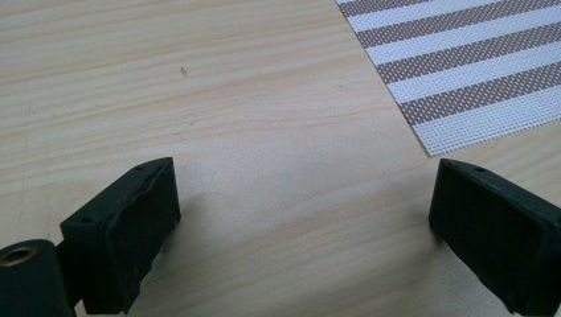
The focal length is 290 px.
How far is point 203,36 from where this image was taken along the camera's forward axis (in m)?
0.139

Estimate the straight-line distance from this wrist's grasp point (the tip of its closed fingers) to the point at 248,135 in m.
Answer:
0.028

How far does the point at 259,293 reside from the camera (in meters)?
0.088

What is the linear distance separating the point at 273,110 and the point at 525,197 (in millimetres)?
85

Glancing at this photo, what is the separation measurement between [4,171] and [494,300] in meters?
0.174

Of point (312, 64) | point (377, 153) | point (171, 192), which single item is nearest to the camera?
point (171, 192)

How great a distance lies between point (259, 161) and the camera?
0.108 meters

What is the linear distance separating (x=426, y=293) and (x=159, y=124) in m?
0.113

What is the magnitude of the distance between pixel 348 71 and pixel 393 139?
0.124 ft

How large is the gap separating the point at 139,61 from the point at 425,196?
0.134m

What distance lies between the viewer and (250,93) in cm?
12.3

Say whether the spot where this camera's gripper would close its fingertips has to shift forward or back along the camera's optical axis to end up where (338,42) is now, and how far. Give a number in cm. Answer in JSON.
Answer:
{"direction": "forward", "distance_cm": 2.4}

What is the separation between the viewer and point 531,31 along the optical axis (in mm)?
141

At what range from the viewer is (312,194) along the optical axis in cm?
10.3

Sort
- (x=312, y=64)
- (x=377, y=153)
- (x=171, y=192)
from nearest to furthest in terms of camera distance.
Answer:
(x=171, y=192) → (x=377, y=153) → (x=312, y=64)

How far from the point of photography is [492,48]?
5.35 inches

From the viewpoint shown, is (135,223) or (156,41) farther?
(156,41)

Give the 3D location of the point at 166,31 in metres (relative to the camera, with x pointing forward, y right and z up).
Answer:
(0.141, -0.056, 0.063)

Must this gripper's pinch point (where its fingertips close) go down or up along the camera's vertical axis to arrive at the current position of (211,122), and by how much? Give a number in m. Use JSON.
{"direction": "up", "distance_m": 0.022}

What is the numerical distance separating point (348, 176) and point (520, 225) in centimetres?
5.3

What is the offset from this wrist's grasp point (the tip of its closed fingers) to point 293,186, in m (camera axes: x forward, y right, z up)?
(-0.009, -0.005, -0.003)

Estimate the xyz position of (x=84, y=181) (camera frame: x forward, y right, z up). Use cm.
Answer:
(10.5, -7.2, -0.8)

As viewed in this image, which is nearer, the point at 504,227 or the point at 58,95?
the point at 504,227

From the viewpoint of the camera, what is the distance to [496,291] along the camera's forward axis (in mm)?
65

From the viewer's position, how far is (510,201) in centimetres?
6.1

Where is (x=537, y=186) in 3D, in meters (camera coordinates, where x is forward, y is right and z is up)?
(0.104, 0.094, -0.010)
